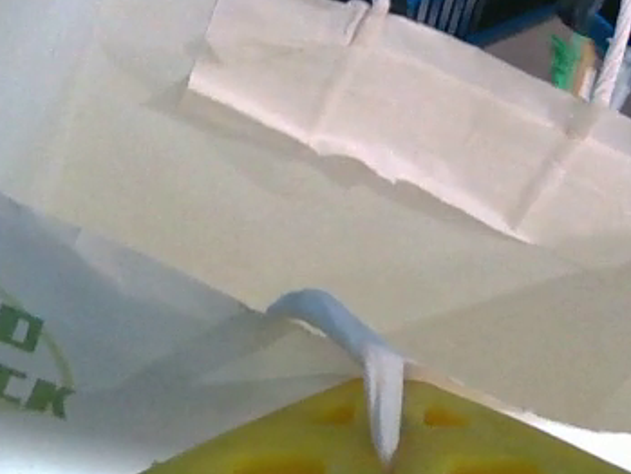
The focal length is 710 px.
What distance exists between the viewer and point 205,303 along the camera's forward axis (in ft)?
0.344

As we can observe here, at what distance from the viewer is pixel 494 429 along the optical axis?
0.249 ft

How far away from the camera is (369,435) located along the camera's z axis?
0.076 meters

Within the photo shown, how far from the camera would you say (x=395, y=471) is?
69 mm

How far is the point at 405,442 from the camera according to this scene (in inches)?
2.92

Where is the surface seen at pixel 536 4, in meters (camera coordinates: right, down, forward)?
(0.281, -0.295, 0.849)

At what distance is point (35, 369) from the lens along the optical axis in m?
0.106

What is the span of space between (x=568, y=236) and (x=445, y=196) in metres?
0.046

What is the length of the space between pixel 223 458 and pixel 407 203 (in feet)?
0.646

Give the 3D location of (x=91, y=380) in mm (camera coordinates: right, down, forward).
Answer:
(-32, 20, 106)

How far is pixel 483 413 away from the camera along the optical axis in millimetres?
80

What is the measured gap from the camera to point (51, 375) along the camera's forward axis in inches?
4.19

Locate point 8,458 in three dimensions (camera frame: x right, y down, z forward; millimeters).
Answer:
(-44, 31, 109)

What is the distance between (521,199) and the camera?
0.249 metres
